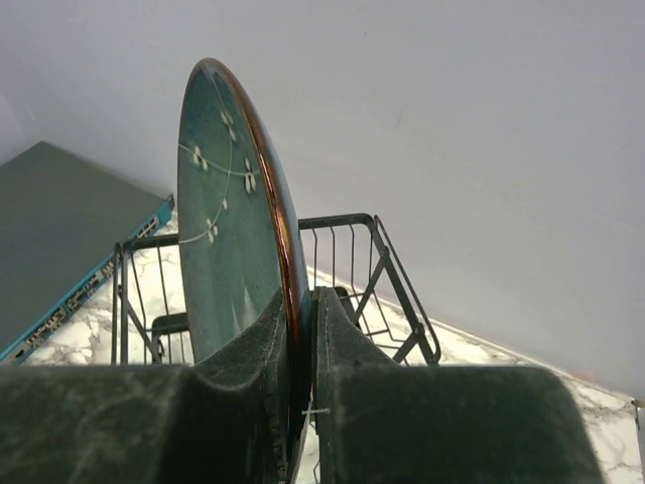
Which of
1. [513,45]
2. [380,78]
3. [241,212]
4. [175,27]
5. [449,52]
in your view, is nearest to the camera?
[241,212]

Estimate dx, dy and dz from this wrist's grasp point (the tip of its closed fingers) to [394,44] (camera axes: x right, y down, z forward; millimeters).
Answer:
(75, -220, 245)

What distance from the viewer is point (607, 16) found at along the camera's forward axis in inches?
12.51

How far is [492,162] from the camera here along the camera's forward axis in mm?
440

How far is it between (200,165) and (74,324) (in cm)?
48.1

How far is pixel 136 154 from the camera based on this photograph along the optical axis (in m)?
0.674

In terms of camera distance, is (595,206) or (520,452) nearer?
(520,452)

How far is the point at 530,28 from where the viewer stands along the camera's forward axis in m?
0.342

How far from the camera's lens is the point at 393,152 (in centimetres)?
47.9

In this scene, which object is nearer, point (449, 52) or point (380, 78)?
point (449, 52)

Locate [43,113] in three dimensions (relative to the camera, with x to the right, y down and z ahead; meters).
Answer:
(-0.493, -0.230, 0.683)

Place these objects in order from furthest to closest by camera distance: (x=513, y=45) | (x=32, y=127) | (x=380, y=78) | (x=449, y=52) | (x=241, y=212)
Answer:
(x=32, y=127)
(x=380, y=78)
(x=449, y=52)
(x=513, y=45)
(x=241, y=212)

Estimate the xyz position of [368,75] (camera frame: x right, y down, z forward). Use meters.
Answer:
(0.046, -0.183, 0.424)

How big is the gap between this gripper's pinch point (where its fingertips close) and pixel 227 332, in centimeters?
11.4

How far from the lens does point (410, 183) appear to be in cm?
50.1

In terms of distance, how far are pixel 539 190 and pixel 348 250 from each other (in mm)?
291

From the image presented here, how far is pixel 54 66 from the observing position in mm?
589

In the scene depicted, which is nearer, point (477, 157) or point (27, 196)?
point (477, 157)

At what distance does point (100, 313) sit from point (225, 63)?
1.348ft

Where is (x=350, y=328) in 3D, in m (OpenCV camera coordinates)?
(0.006, 0.021, 0.101)

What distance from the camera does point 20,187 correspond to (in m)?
0.665

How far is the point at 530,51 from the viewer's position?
353 millimetres

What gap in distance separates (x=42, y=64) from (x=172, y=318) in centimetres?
44.1

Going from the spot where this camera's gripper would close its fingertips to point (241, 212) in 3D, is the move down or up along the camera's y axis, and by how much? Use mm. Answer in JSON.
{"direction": "up", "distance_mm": 39}

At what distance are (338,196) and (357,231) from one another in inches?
2.70

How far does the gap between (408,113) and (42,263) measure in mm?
564

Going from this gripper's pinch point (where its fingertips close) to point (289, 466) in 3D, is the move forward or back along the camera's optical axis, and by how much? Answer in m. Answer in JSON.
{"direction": "back", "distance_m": 0.045}
